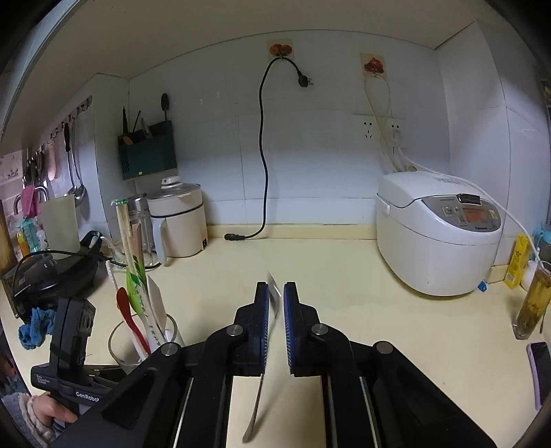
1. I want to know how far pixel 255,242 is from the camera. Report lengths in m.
0.642 m
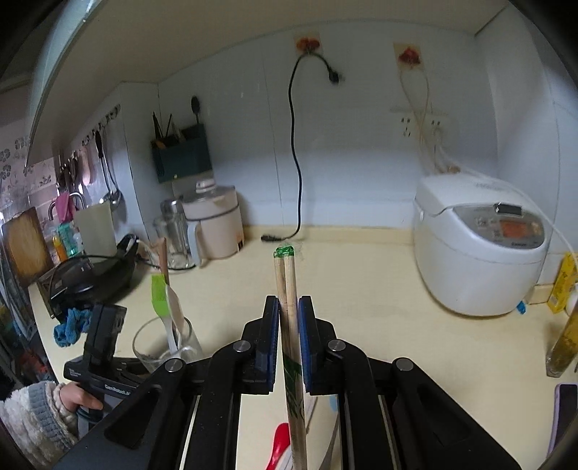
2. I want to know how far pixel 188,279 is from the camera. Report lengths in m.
0.541 m
